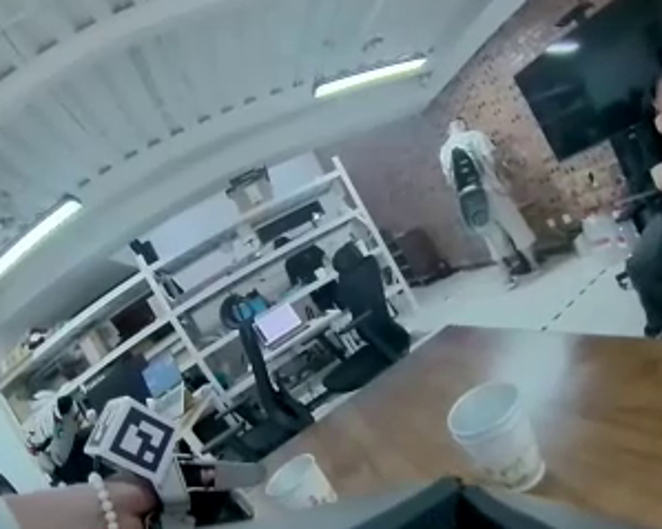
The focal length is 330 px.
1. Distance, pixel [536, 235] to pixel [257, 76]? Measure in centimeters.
About 330.1 centimeters apart.
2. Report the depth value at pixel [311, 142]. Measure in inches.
Pixel [311, 142] sits about 151.6 inches away.
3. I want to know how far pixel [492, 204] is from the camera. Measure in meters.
Roughly 3.042 meters.
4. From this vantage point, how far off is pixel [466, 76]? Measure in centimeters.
Roughly 338.6 centimeters from the viewpoint.
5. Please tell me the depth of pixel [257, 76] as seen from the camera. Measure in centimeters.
Maybe 302.5 centimeters.
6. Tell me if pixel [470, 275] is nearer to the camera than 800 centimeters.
Yes.
